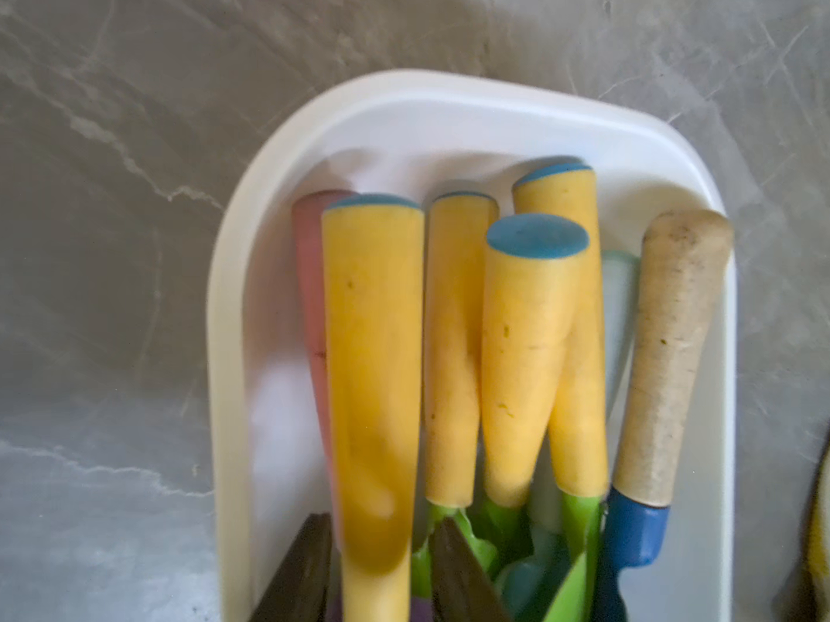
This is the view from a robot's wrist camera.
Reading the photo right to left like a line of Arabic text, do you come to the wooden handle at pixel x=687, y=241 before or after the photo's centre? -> before
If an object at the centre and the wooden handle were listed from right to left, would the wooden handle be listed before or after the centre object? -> before
